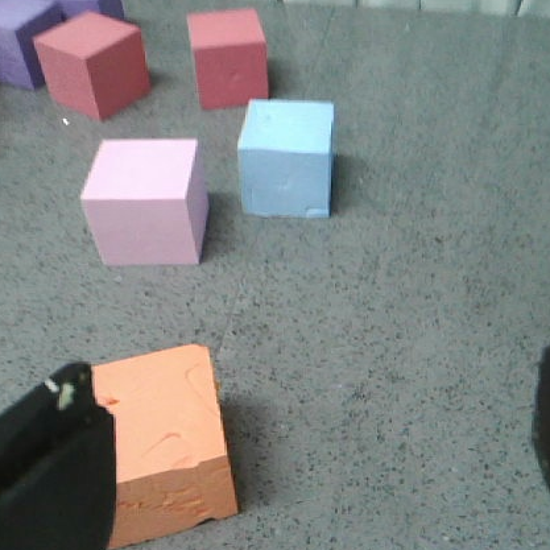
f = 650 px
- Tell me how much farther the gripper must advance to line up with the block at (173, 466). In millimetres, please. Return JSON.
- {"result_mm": 117}
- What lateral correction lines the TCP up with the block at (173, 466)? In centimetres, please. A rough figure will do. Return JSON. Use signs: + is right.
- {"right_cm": -6}
